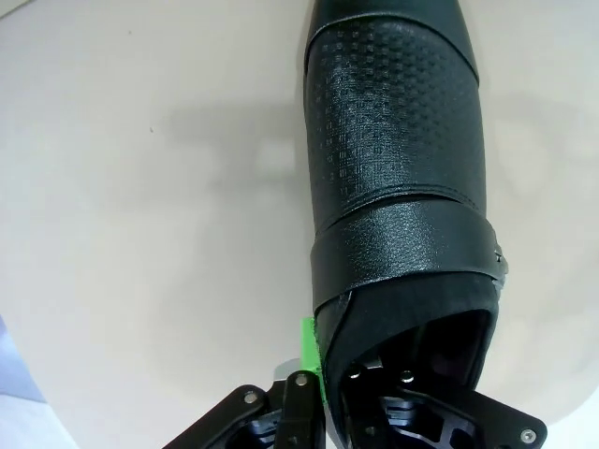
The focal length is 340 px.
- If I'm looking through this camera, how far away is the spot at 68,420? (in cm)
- 22.0 cm from the camera.
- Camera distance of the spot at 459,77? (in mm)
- The camera is 121 mm from the spot at 459,77.
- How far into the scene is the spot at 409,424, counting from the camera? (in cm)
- Close to 9.1 cm.
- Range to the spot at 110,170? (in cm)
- Maybe 16.3 cm.
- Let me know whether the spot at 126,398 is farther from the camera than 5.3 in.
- yes
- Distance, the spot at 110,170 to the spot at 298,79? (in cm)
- 11.1 cm or so.
